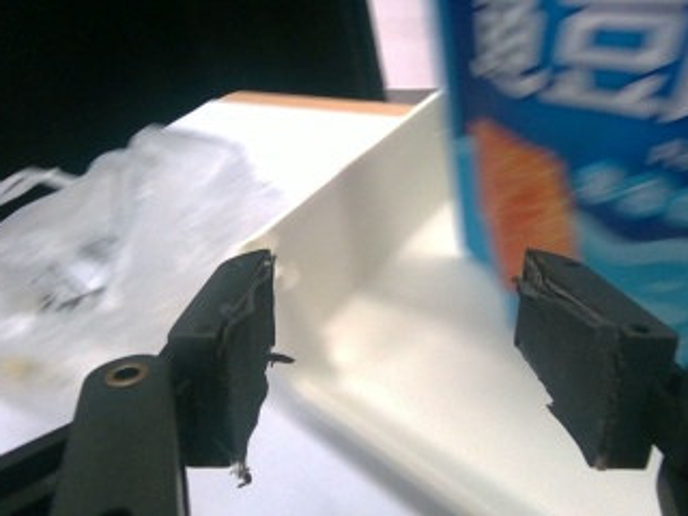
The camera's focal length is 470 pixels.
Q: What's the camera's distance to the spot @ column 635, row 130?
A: 16.3 centimetres
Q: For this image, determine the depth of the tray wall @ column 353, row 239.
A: 27.8 centimetres
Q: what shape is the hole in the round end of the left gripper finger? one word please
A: round
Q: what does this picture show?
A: two worn black gripper fingers are held over a white tray or open box, with a blue package on the right and a clear, crinkled plastic bag on the left.
